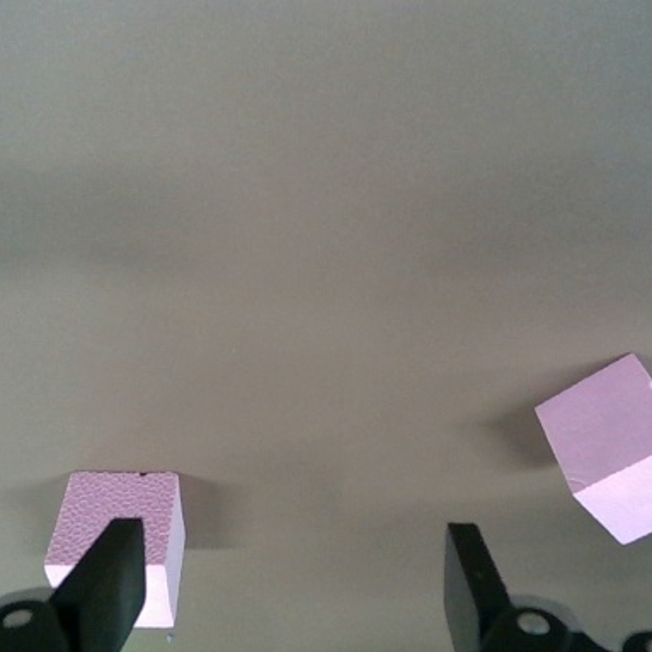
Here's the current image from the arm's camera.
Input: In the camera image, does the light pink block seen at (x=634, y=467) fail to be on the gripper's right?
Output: no
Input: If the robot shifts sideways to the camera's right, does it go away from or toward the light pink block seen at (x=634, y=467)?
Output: toward
